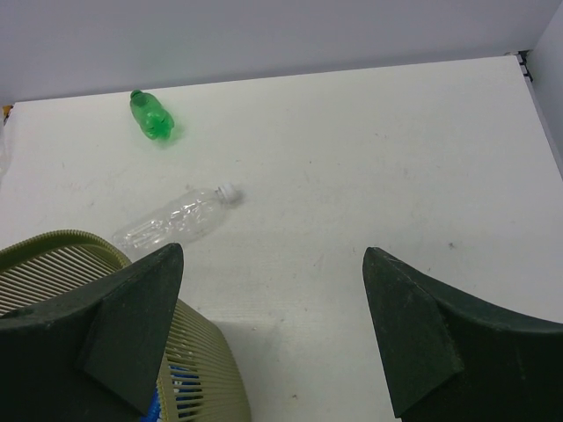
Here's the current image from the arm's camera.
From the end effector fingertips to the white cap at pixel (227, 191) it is 43.5 cm.
